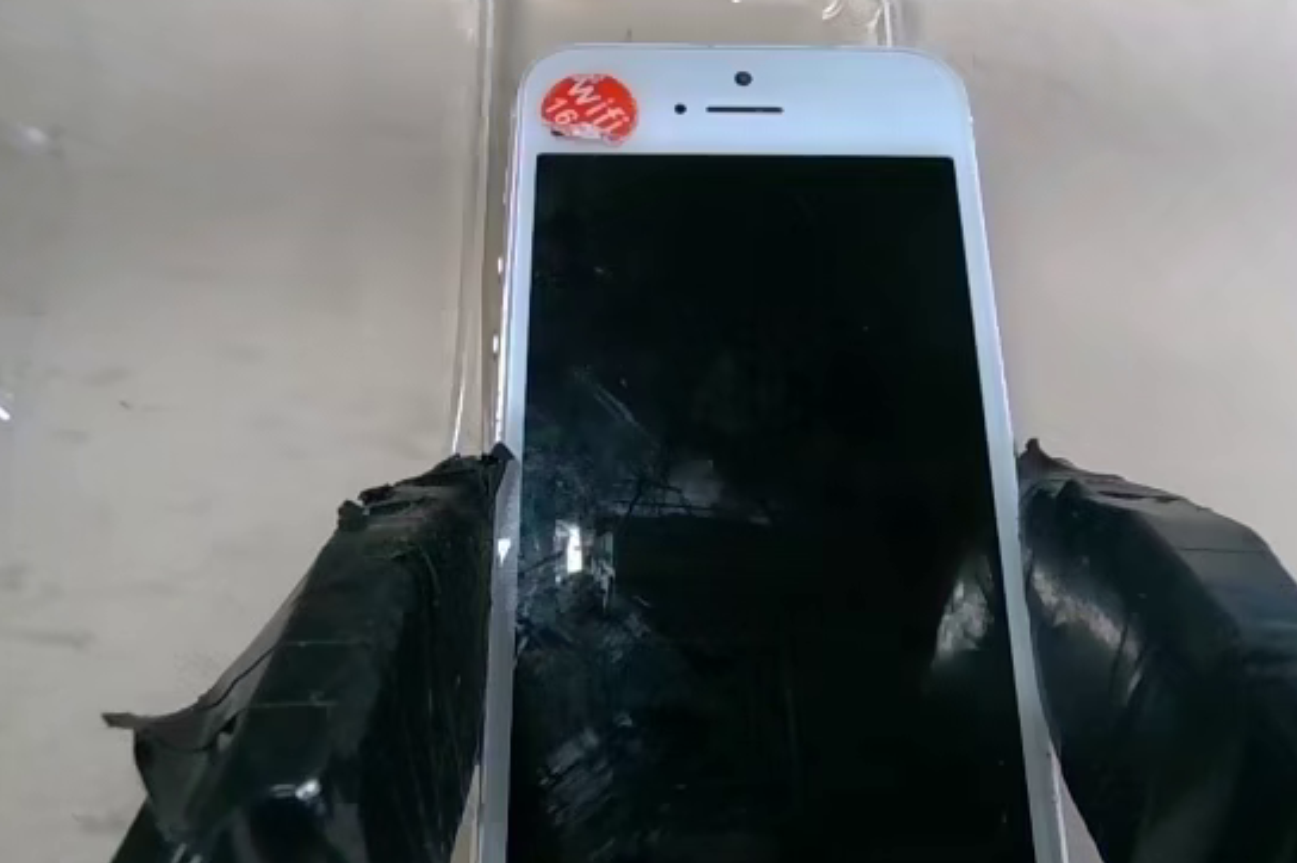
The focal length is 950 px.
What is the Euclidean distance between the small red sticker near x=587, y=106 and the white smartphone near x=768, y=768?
approx. 0.079 metres
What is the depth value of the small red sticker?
approx. 0.116 metres
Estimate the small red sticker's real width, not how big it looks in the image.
approx. 0.011 metres
